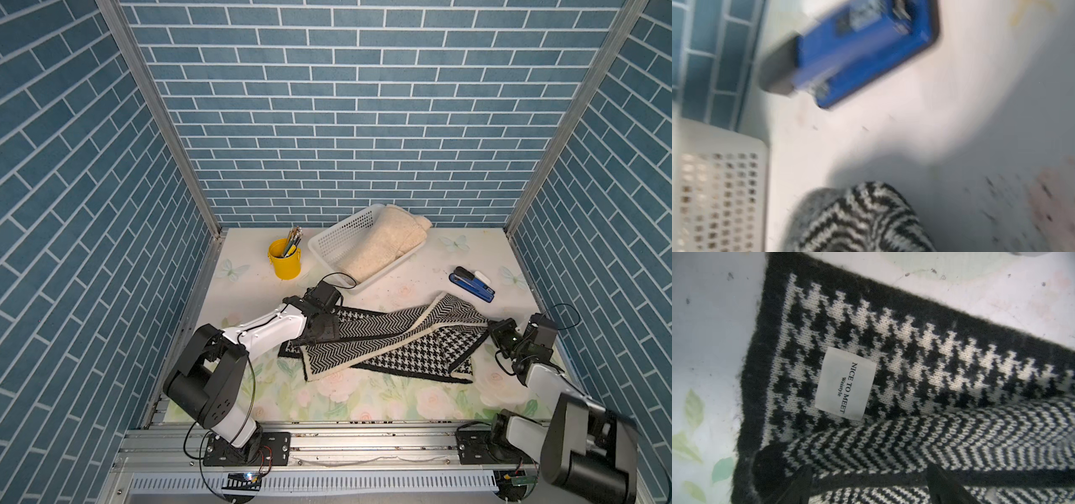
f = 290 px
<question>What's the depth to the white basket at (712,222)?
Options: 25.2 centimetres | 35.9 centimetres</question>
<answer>35.9 centimetres</answer>
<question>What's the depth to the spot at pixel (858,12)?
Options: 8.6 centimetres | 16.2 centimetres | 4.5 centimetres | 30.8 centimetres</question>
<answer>16.2 centimetres</answer>
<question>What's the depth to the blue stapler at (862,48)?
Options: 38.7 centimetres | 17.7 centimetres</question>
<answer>17.7 centimetres</answer>
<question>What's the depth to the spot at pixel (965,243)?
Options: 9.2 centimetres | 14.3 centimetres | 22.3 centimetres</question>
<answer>14.3 centimetres</answer>
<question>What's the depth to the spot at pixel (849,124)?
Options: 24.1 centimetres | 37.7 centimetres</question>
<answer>24.1 centimetres</answer>
